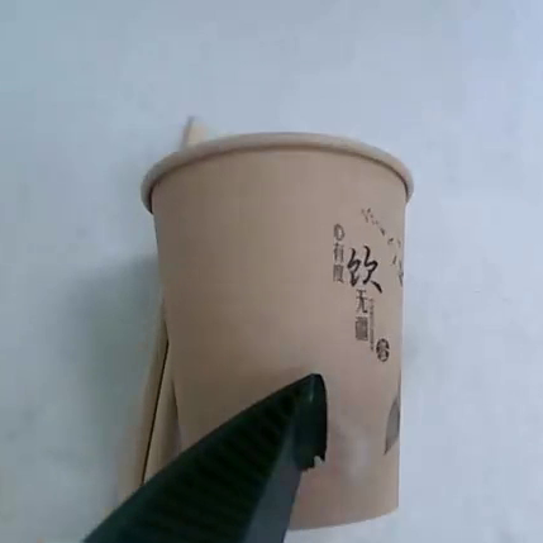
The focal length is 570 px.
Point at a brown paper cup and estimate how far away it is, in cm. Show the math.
Location: (280, 227)
Edge pixels: (168, 330), (400, 330)
Apparent size = 400 − 168 = 232 px
Actual size ≈ 5.8 cm
Depth = focal length × actual size / apparent size = 570 × 5.8 / 232 = 14.2 cm
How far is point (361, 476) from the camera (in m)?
0.132
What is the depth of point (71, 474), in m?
0.176
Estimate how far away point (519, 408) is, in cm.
19.8
